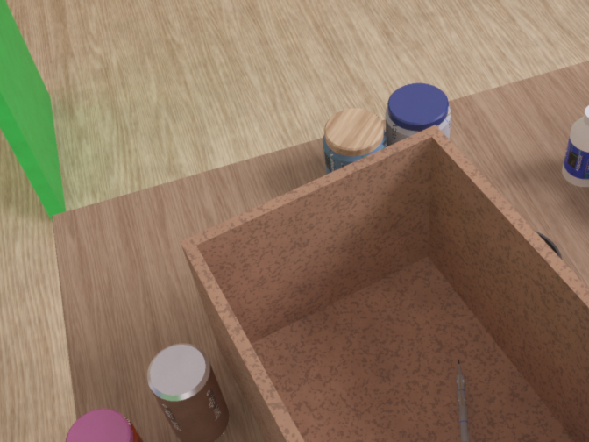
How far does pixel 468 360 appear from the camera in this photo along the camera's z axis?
0.924m

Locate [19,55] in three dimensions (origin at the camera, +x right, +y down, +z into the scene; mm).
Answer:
(-810, -487, 2349)

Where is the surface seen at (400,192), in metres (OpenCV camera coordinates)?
(0.119, -0.032, 0.895)

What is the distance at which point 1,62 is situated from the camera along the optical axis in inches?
81.19

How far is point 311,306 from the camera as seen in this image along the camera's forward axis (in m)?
0.973

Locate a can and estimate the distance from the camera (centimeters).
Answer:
(188,393), 80.4 centimeters

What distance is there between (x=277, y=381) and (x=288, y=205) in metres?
0.233

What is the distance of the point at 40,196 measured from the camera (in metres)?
2.246

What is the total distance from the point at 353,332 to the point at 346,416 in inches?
4.23

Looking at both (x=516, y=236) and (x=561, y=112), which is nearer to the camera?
(x=516, y=236)

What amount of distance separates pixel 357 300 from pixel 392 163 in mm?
213

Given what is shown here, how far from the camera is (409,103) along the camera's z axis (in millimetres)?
1043

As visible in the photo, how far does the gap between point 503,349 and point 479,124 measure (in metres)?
0.373

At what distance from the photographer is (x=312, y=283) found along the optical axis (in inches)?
36.98

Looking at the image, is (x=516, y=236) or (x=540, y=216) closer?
(x=516, y=236)

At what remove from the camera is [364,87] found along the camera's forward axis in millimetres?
2550

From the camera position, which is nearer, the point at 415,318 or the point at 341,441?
the point at 341,441

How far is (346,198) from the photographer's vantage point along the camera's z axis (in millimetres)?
857

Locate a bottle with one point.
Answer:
(588, 146)
